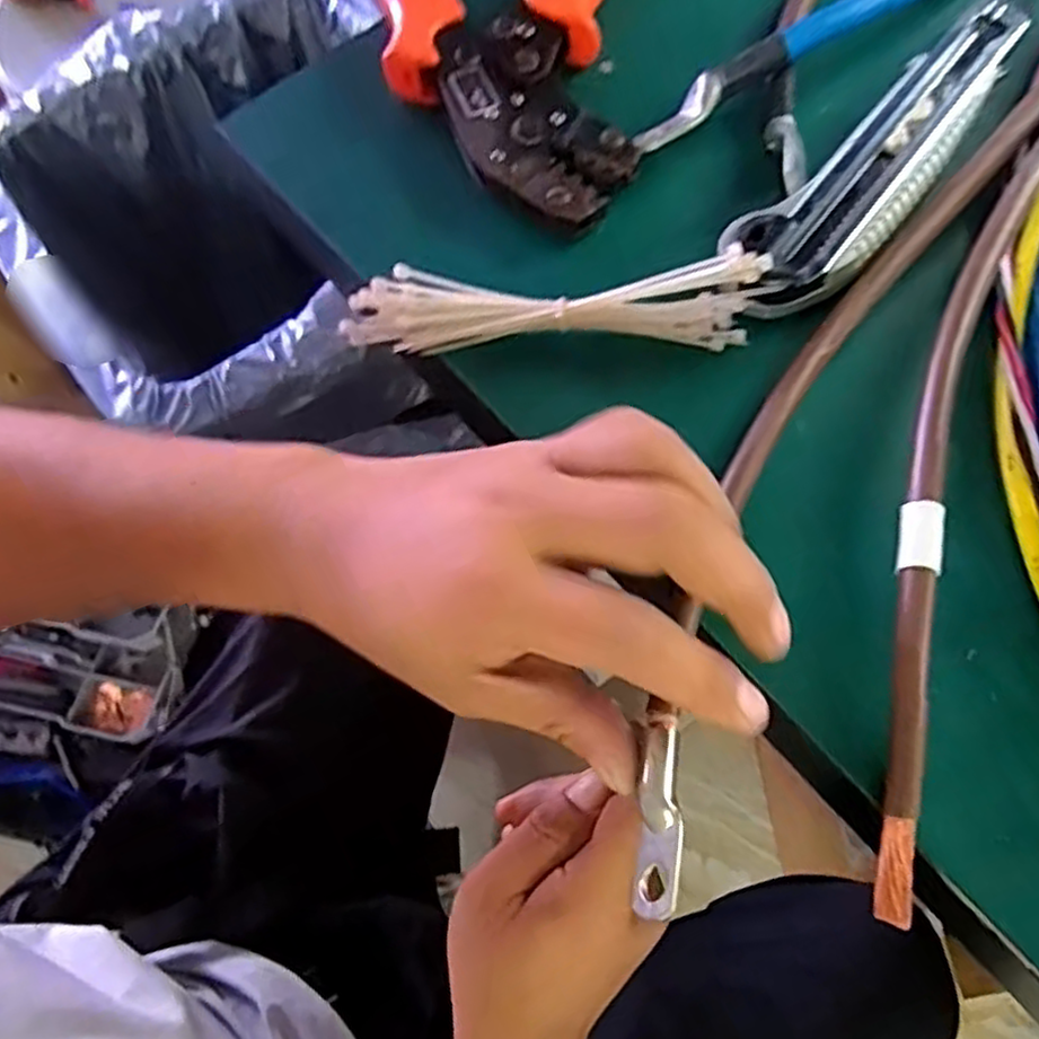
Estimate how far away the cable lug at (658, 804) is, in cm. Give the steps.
Edges: (666, 711), (655, 922)
Actual span ≈ 5.9 cm
Span in the image = √((666 - 655)² + (922 - 711)²) = 211 px
Focal length ≈ 780 px
Distance = focal length × actual span / span in the image = 780 × 5.9 / 211 = 21.8 cm
